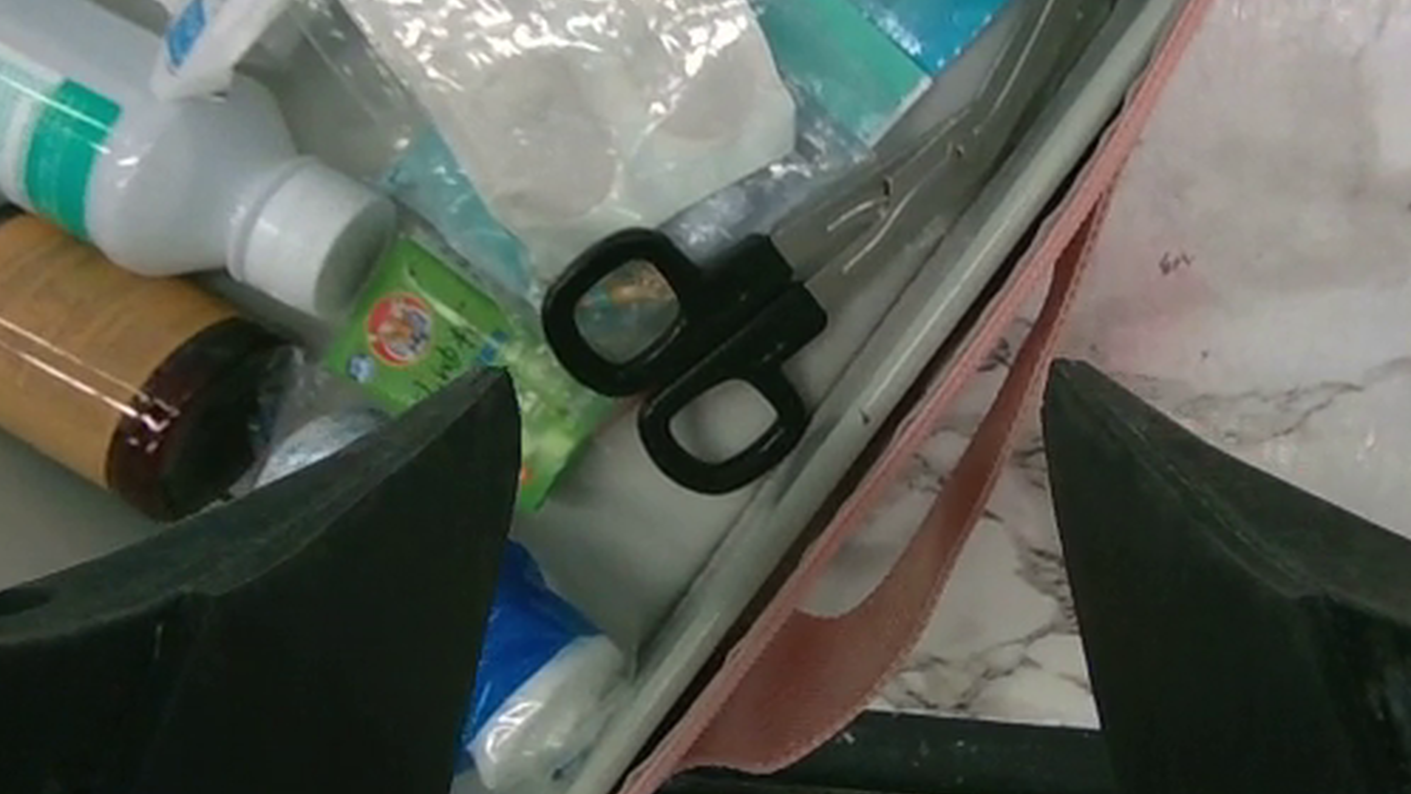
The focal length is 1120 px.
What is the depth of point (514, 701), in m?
0.204
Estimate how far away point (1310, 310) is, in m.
0.238
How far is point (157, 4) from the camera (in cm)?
23.8
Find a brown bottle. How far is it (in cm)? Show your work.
Pixel: (114, 370)
Opposite edges: (17, 439), (117, 267)
Apparent span = sqrt((117 - 17)^2 + (439 - 267)^2) = 199 px
Actual span ≈ 3.9 cm
Depth = focal length * actual span / apparent span = 1120 * 3.9 / 199 = 21.9 cm
